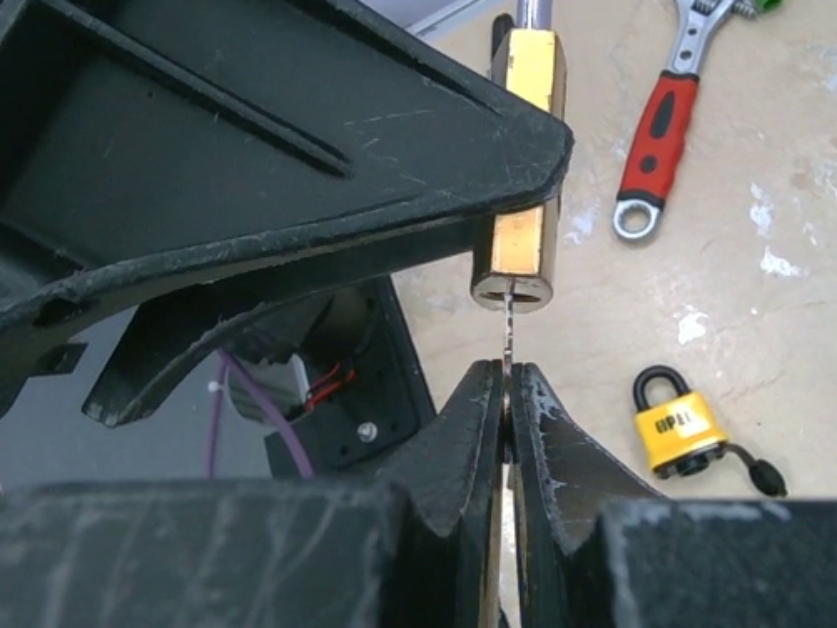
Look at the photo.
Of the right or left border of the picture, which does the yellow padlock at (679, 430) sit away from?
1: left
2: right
1
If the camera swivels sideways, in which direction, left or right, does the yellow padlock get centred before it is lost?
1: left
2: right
2
